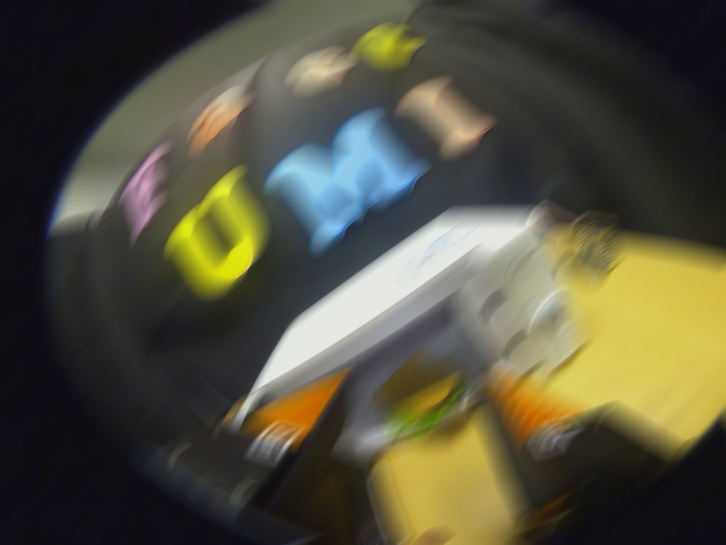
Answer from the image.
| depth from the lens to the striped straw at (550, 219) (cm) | 37.1 |
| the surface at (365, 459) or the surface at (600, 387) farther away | surface at (365, 459) |
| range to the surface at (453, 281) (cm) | 21.2 |
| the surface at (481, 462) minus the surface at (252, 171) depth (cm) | -44.3 |
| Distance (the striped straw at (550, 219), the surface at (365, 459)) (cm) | 58.9 |
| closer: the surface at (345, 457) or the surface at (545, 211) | surface at (345, 457) |
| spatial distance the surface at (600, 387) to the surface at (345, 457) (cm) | 36.8 |
